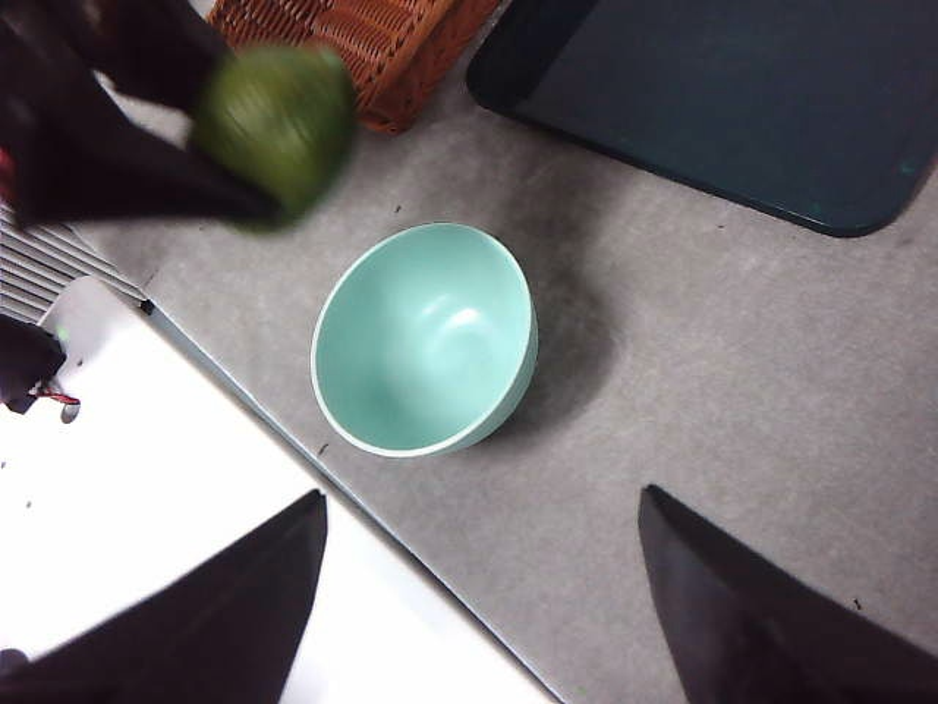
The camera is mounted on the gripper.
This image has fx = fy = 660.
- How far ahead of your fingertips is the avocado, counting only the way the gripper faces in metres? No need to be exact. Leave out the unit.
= 0.10
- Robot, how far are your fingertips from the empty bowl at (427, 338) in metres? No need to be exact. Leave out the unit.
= 0.26
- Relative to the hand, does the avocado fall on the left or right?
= left
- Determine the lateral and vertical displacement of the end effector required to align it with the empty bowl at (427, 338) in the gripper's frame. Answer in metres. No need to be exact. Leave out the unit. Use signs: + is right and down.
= (-0.03, 0.06)
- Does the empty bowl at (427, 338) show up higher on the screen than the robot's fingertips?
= yes
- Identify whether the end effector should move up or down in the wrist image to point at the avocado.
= up
